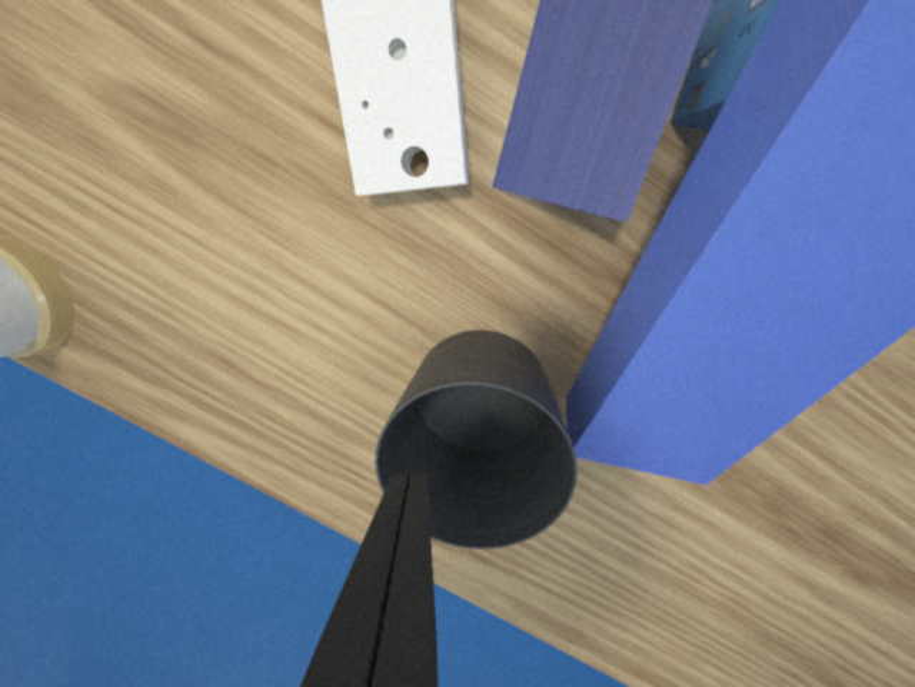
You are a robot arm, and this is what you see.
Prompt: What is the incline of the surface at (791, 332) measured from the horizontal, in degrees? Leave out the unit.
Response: 24

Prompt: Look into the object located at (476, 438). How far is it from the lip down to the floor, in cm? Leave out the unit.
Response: 8.6

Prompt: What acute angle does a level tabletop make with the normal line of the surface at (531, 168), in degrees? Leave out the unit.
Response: 54

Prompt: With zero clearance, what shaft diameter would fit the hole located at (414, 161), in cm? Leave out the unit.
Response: 1.6

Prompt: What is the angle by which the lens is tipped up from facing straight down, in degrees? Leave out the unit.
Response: 22

